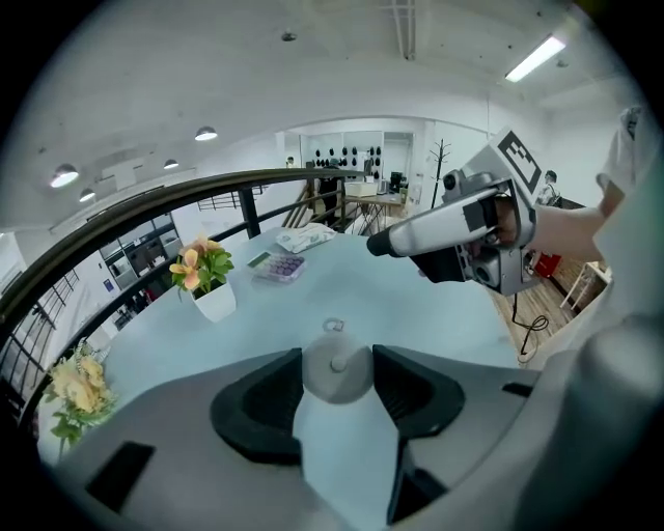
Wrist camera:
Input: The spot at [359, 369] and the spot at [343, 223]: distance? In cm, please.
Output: 203.6 cm.
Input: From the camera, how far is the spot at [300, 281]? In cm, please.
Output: 35.1 cm.
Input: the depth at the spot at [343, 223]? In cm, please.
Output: 201.1 cm.
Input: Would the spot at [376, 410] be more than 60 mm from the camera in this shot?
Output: Yes.
